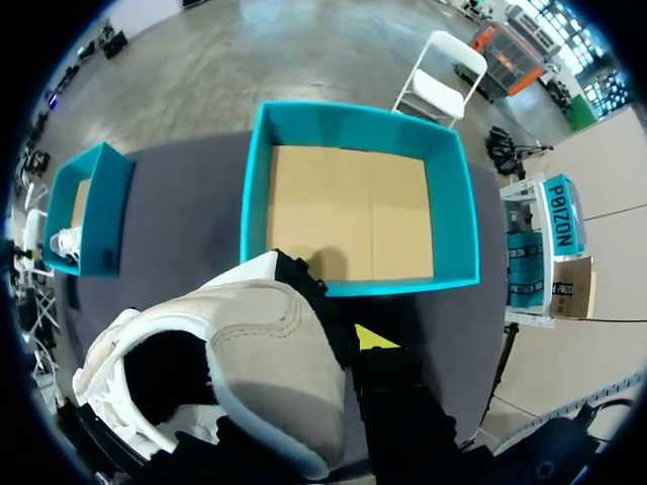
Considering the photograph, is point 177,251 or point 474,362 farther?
point 474,362

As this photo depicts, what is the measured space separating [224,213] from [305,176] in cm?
18.0

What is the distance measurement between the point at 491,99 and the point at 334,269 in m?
3.13

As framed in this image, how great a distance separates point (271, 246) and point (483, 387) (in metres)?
0.76

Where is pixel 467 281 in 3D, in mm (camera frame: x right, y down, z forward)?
(217, 55, 305)

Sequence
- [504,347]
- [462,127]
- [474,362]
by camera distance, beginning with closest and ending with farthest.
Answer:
[474,362]
[504,347]
[462,127]

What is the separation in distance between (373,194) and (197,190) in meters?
0.38

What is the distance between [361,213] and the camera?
0.42m

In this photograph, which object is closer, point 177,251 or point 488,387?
point 177,251

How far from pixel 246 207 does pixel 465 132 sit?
2.14 meters

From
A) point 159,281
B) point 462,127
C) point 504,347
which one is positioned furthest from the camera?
point 462,127

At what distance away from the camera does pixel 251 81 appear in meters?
1.23

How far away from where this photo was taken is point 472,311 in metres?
0.46

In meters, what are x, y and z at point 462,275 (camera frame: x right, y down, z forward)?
(0.235, 0.051, 0.350)

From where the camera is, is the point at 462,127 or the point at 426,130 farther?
the point at 462,127

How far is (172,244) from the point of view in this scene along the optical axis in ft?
1.15

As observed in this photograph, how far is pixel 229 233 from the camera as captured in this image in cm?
37.7

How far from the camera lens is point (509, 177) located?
1.61 metres

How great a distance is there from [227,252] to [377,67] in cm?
215.6

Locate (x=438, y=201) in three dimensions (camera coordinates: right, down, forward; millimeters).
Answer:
(221, -103, 423)

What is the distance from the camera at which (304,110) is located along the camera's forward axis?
29.9cm

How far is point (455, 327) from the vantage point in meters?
0.45

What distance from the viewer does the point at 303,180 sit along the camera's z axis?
1.334 feet
